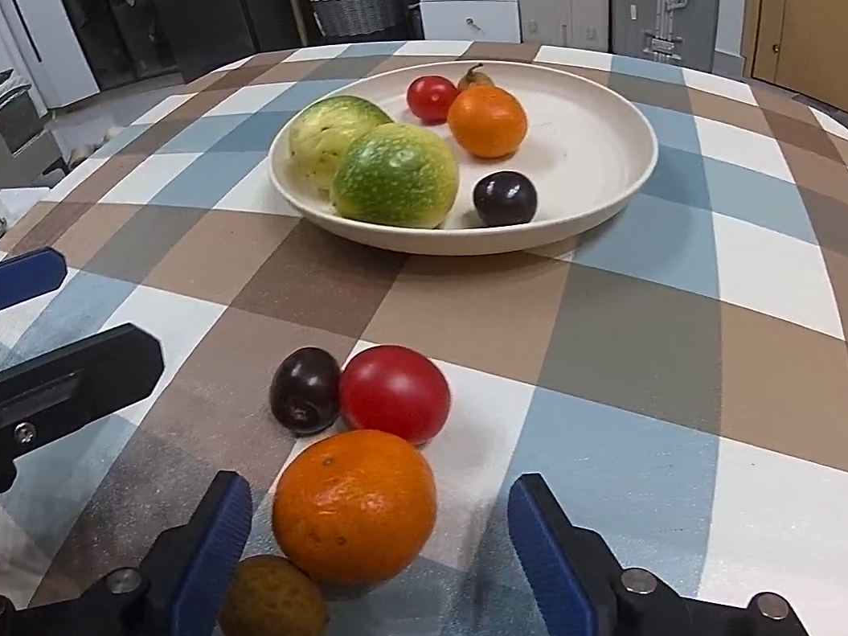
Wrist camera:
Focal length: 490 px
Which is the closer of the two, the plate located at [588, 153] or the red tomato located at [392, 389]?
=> The red tomato.
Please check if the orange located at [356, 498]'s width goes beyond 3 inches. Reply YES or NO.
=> NO.
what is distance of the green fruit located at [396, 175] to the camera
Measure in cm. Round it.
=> 17 centimeters.
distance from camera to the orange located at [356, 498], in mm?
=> 105 millimeters.
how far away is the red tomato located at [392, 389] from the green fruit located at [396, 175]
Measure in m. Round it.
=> 0.09 meters.
